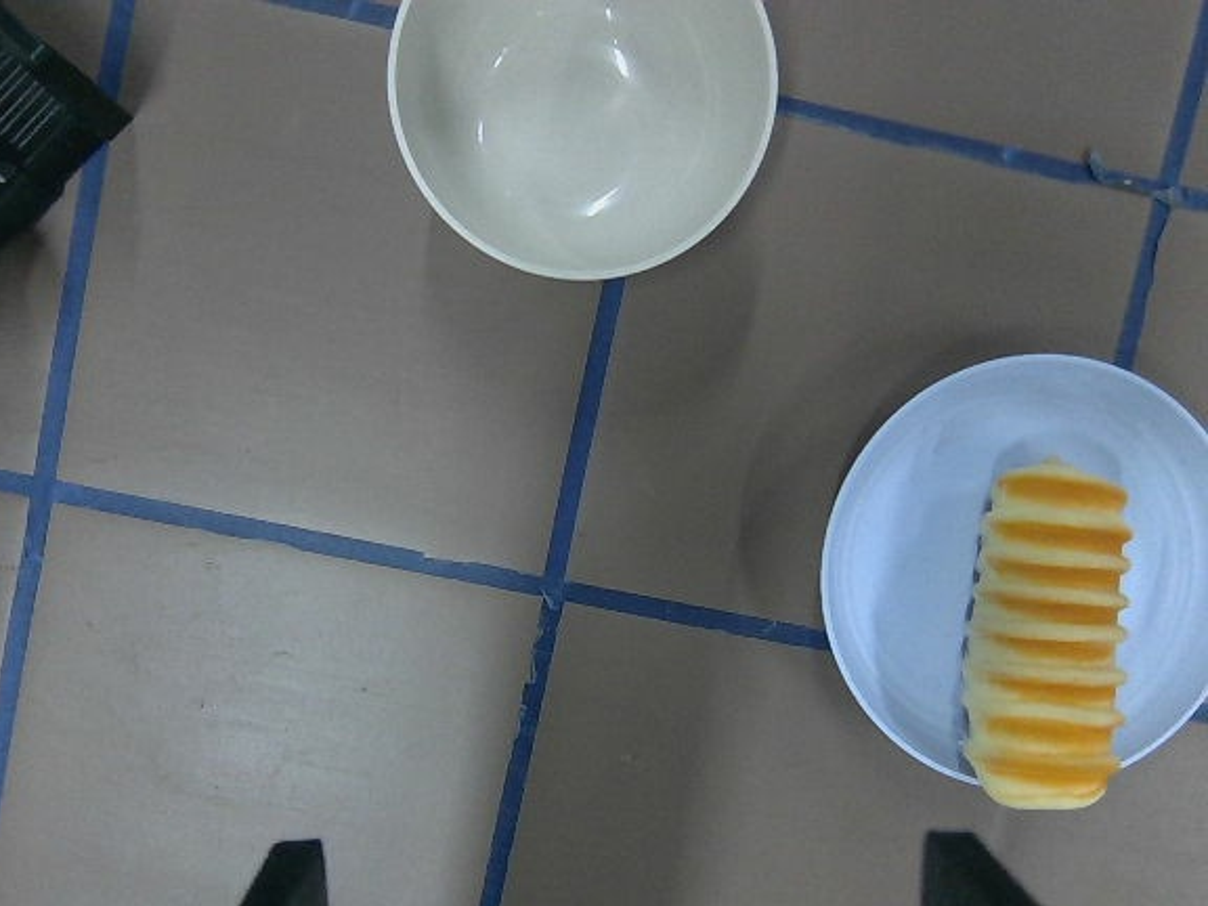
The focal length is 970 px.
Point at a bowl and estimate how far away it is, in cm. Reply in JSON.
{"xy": [581, 135], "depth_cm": 43.3}
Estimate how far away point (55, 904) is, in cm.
46.2
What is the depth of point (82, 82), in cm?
39.5
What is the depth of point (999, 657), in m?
0.43
